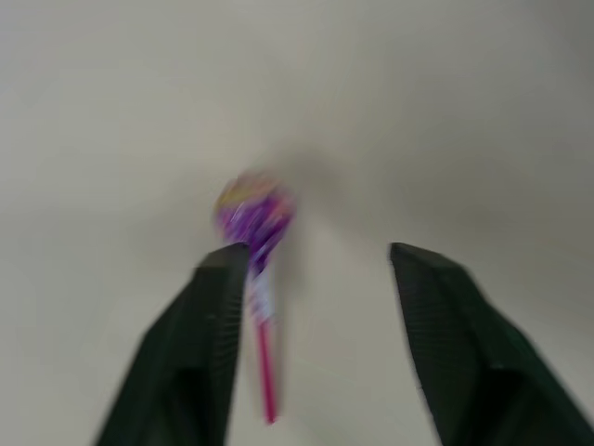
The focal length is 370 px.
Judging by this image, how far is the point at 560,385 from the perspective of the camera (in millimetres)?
62

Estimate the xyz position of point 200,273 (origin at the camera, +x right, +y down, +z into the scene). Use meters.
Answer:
(-0.020, 0.010, 0.077)

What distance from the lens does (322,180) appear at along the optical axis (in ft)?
0.430

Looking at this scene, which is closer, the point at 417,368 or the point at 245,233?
the point at 417,368

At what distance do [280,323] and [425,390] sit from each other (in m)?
0.065

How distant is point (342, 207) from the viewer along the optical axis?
0.131 m

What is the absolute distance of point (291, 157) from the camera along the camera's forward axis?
131 millimetres

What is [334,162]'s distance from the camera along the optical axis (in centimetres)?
13.1

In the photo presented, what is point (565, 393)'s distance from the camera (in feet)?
0.199

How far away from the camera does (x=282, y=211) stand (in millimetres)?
128

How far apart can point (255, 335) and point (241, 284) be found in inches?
2.19

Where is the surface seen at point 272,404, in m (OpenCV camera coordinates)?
(-0.009, 0.068, 0.136)

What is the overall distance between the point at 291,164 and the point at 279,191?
0.42 inches

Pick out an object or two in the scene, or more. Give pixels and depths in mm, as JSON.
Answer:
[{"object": "purple lollipop", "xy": [254, 210], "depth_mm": 130}]

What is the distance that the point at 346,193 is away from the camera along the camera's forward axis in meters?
0.131
